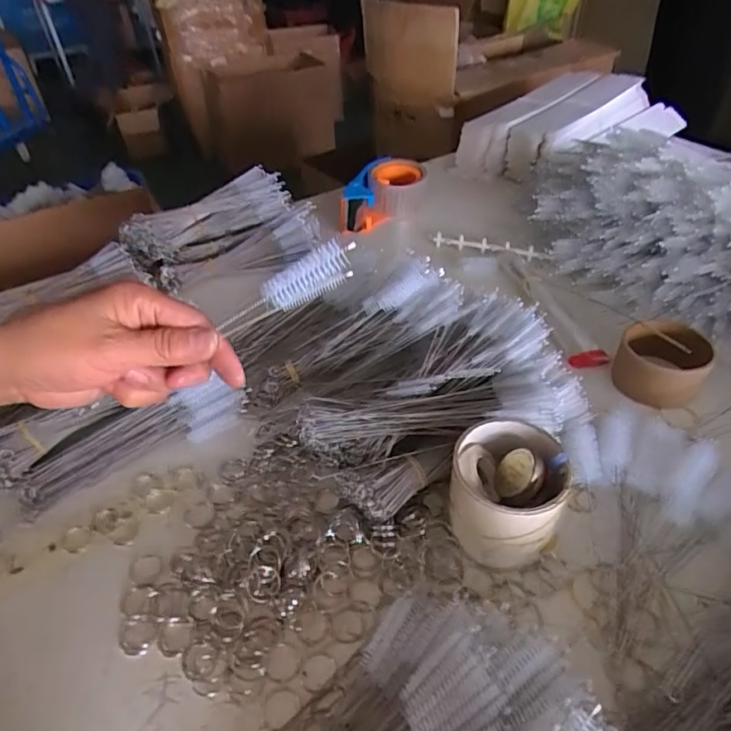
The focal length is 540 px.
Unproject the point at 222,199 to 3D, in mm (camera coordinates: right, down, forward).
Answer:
(-194, -225, 735)

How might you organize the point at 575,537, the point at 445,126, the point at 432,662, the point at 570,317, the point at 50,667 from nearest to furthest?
the point at 432,662 < the point at 50,667 < the point at 575,537 < the point at 570,317 < the point at 445,126

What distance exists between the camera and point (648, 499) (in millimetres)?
419

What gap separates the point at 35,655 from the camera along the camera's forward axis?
37.8 cm

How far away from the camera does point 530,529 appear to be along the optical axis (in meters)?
0.365

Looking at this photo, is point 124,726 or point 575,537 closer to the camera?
point 124,726

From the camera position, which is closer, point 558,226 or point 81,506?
point 81,506

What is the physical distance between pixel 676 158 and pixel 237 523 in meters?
0.576

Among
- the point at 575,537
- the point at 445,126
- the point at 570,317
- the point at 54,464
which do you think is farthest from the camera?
the point at 445,126

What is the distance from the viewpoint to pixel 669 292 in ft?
1.921

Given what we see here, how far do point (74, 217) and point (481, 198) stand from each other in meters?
0.877

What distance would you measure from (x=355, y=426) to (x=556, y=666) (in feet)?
0.710

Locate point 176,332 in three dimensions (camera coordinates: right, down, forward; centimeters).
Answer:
(-10.5, -1.9, 30.2)

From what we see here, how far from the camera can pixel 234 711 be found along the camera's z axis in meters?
0.346

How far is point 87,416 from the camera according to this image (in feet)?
1.612

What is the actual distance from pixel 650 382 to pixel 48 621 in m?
0.536

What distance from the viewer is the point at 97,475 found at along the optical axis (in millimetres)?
479

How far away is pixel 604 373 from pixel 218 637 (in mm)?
433

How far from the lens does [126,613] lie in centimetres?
39.3

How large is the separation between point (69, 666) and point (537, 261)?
0.644 metres

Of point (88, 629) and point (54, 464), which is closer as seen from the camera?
point (88, 629)

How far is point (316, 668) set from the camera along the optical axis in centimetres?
36.3

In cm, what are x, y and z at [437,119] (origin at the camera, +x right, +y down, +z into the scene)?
(15.0, -51.7, 113.7)
